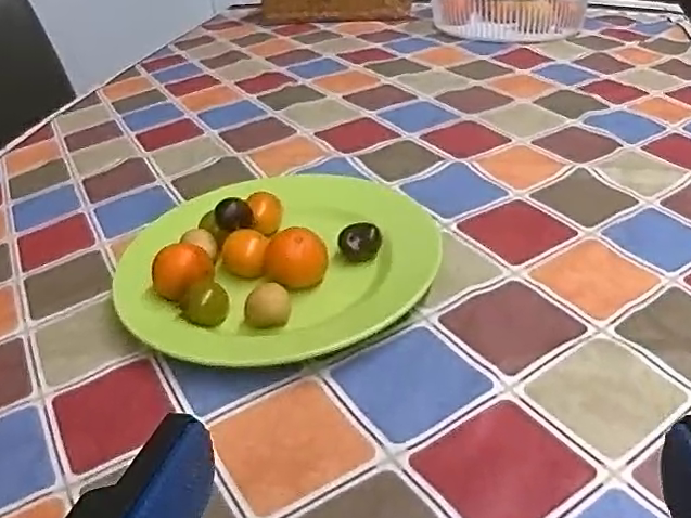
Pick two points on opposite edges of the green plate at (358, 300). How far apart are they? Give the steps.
Real size ≈ 21.8 cm
Edges: (113, 299), (440, 242)
Size in pixels = √((440 − 113)² + (299 − 242)²) = 332 px
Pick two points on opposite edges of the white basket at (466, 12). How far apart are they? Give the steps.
Real size ≈ 22.9 cm
Edges: (431, 4), (586, 4)
Size in pixels = 586 − 431 = 155 px
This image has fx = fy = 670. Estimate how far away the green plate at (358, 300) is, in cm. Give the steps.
Distance = focal length × real size / size in pixels = 670 × 21.8 / 332 = 44.0 cm
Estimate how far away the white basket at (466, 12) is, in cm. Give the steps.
Distance = focal length × real size / size in pixels = 670 × 22.9 / 155 = 99.0 cm
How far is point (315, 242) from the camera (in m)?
0.418
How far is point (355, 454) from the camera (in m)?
0.313
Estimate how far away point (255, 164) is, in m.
0.594
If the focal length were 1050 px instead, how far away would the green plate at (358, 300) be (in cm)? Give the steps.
Distance = focal length × real size / size in pixels = 1050 × 21.8 / 332 = 68.9 cm
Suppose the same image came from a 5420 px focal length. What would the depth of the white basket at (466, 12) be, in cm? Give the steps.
Distance = focal length × real size / size in pixels = 5420 × 22.9 / 155 = 800.8 cm
